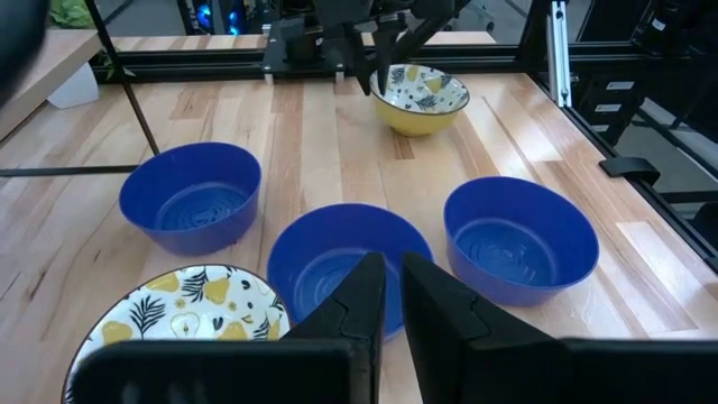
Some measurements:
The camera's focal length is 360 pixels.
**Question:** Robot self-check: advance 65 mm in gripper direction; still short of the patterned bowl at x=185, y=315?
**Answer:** Yep

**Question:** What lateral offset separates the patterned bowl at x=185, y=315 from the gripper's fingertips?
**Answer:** It comes to 0.137 m left.

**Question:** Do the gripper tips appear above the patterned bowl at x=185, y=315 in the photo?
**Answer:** Yep.

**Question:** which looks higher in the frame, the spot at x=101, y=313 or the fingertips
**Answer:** The fingertips are higher in the frame.

